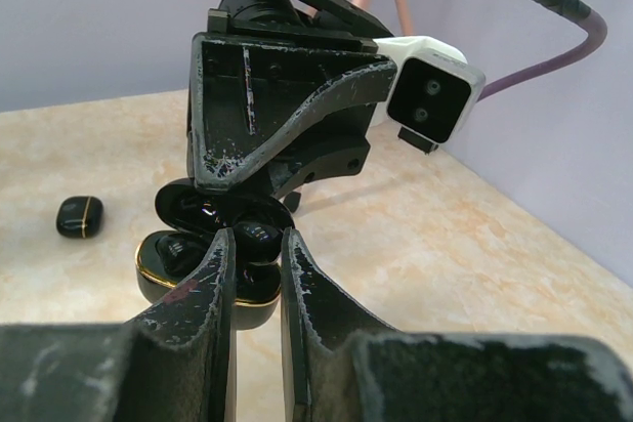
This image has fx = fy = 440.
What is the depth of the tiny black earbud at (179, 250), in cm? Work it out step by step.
Physical size: about 1.6 cm
Opposite edges: (168, 272), (188, 234)
Size in pixels = sqrt((188 - 168)^2 + (272 - 234)^2) = 43 px
Distance = focal length * physical size / size in pixels = 440 * 1.6 / 43 = 16.4 cm
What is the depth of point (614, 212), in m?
0.544
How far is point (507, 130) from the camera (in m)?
0.639
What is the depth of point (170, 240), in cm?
16.5
